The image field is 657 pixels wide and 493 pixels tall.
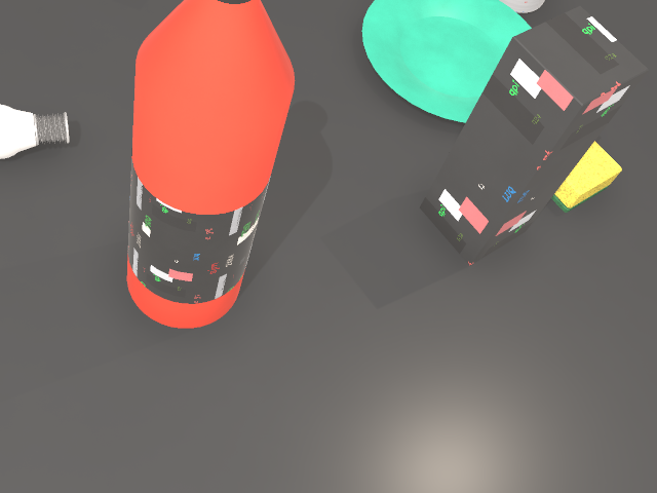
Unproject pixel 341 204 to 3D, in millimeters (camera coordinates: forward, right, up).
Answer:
(733, 11, 35)

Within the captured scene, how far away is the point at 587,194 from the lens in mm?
776

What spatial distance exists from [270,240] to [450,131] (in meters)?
0.217

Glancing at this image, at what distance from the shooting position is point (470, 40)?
0.871 meters

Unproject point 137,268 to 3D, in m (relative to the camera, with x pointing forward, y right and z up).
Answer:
(0.600, -0.135, -0.016)

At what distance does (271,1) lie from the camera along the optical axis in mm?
846

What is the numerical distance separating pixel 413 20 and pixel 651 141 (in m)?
0.262

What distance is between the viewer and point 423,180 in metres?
0.767

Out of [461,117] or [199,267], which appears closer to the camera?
[199,267]

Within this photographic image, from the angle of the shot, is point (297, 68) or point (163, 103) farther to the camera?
point (297, 68)

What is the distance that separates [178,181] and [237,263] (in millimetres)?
116

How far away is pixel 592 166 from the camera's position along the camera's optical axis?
77.7cm

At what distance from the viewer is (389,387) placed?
25.70 inches

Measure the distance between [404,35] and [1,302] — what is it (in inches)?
18.34

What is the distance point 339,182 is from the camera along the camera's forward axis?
74.6cm

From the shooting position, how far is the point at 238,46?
428 mm

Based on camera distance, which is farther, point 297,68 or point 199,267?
point 297,68
